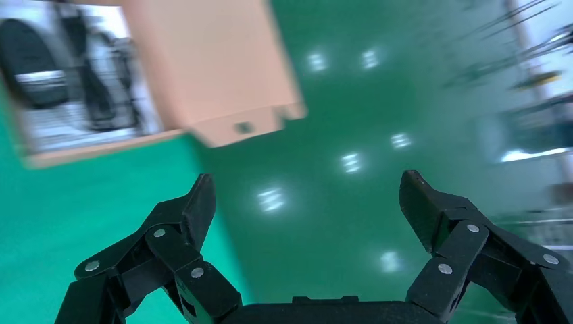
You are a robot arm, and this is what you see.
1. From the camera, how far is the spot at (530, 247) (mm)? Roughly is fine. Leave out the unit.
92
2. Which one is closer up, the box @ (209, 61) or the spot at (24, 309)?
spot at (24, 309)
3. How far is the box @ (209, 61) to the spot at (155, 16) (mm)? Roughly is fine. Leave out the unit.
100
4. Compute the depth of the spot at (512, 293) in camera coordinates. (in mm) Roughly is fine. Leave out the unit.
93
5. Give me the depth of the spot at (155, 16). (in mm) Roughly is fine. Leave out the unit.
445
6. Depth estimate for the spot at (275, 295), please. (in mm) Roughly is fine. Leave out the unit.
534
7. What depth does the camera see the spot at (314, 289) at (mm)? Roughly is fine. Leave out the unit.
600
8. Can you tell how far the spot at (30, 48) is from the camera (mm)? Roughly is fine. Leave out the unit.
367
